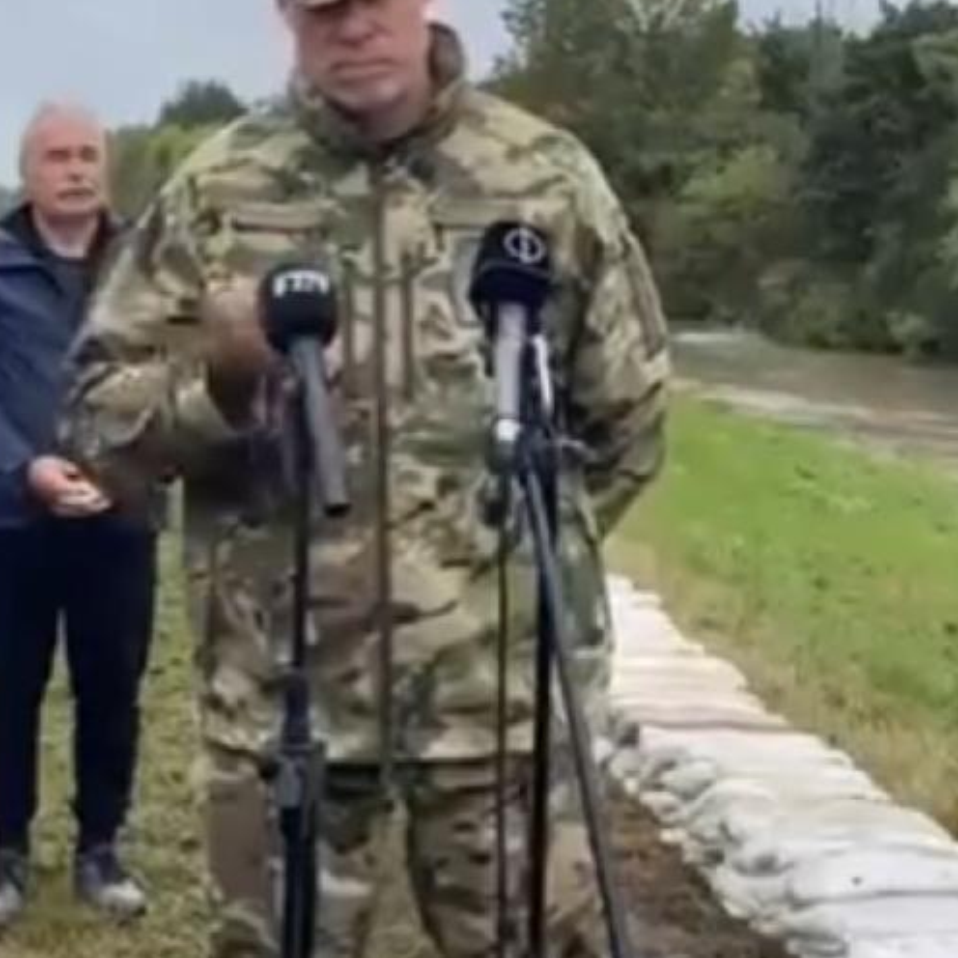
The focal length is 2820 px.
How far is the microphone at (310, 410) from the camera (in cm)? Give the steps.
Opposite edges: (305, 261), (318, 510)
True span across the view ≈ 22.2 cm
Apparent span = √((318 - 305)² + (510 - 261)²) = 249 px
Distance = focal length · true span / apparent span = 2820 · 22.2 / 249 = 251.4 cm
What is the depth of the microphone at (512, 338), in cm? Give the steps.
Opposite edges: (511, 221), (511, 465)
True span across the view ≈ 22.3 cm
Apparent span = 465 - 221 = 244 px
Distance = focal length · true span / apparent span = 2820 · 22.3 / 244 = 257.7 cm
